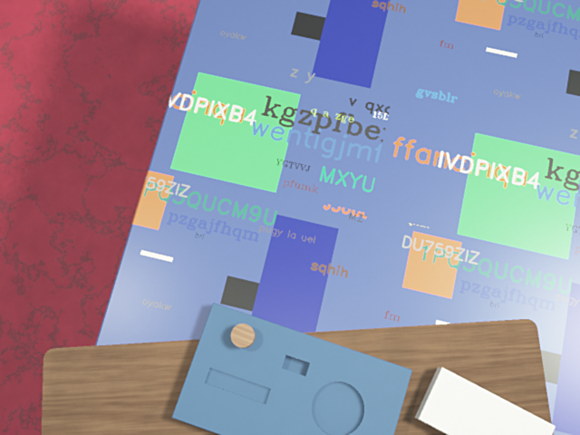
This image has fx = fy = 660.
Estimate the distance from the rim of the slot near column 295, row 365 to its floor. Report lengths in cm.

approx. 1.0 centimetres

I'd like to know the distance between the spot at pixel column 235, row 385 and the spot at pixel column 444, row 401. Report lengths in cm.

approx. 20.2 centimetres

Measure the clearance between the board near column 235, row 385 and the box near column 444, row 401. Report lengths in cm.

approx. 1.8 centimetres

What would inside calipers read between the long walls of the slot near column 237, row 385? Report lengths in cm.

approx. 1.5 centimetres

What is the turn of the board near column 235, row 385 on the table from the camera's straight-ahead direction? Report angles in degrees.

approx. 71 deg

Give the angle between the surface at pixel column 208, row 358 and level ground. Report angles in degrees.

approx. 0 deg

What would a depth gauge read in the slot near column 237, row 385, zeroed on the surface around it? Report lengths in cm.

approx. 0.3 centimetres

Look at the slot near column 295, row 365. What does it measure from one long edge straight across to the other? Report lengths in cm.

approx. 1.4 centimetres

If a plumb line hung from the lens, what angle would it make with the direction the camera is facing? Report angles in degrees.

approx. 14 deg

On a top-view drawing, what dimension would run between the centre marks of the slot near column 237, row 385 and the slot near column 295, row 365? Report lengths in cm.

approx. 5.9 centimetres

